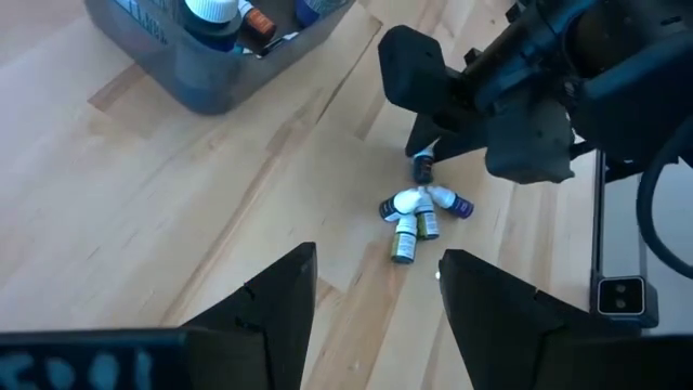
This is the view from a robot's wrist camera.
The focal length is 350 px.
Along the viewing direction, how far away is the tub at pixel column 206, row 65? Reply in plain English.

That's 21.4 cm.

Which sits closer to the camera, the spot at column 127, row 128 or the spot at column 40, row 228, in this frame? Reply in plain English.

The closer one is the spot at column 40, row 228.

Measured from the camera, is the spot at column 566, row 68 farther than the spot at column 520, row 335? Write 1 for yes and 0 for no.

1

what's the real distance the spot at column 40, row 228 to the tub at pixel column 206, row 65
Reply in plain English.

I'd say 13.2 cm.

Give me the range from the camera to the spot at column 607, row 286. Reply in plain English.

Estimated at 38.4 cm.

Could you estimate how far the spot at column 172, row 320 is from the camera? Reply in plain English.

21.2 cm from the camera.

